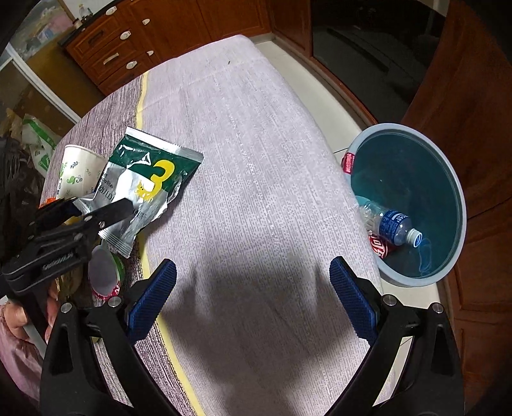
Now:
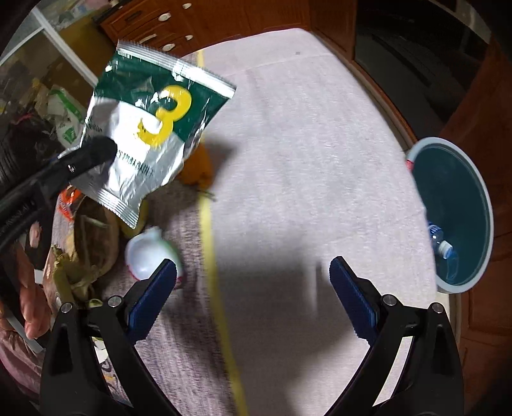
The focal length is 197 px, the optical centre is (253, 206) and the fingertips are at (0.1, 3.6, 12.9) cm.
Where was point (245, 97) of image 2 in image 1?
[176, 117]
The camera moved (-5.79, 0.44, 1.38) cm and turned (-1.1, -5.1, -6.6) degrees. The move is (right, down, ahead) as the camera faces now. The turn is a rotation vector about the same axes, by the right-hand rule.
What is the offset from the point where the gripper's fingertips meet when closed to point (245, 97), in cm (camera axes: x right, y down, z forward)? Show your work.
Match in image 1: (176, 117)
Lens distortion: too large to triangulate
Depth by eye ~ 21.7 cm
Right of the camera ~ -0.9 cm
Down from the camera ~ -13.6 cm
Offset = (right, down, depth) - fingertips = (-0.9, -13.6, 21.7) - (0.1, 3.6, 12.9) = (-1.0, -17.2, 8.8) cm
Would the fingertips close on that exact spot? no
